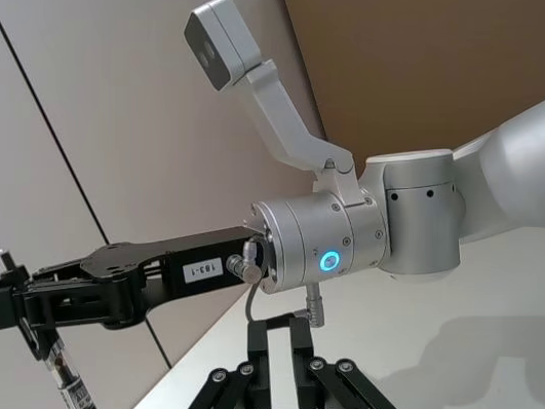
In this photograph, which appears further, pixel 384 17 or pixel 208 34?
pixel 384 17

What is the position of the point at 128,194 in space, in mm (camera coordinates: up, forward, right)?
(13, 512, -184)

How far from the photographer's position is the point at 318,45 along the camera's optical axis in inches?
33.26

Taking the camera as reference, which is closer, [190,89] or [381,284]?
[381,284]

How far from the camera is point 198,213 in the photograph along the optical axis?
1.993 feet

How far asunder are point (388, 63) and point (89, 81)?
548 millimetres

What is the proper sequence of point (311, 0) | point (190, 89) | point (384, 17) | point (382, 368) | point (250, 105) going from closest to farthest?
point (250, 105) < point (382, 368) < point (190, 89) < point (384, 17) < point (311, 0)

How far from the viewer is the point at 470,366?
37.6 centimetres

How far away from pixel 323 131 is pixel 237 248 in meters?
0.785

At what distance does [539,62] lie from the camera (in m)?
0.644

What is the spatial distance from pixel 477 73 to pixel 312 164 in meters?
0.607

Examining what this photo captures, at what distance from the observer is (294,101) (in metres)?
0.868

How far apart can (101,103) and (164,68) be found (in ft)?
0.421

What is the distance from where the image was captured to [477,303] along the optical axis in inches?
17.86

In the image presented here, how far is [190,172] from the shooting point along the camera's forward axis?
1.976 ft

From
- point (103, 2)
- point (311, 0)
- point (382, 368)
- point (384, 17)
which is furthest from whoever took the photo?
point (311, 0)

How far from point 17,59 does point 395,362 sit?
1.653 feet

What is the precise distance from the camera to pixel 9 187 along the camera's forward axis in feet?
1.311

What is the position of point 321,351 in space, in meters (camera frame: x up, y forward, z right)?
(-0.167, 0.465, 0.056)

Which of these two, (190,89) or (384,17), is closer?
(190,89)

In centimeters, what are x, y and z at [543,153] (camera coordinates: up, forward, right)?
(2.7, 21.1, 14.1)

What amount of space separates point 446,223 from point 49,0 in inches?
19.03

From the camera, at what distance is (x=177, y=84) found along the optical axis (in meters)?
0.598
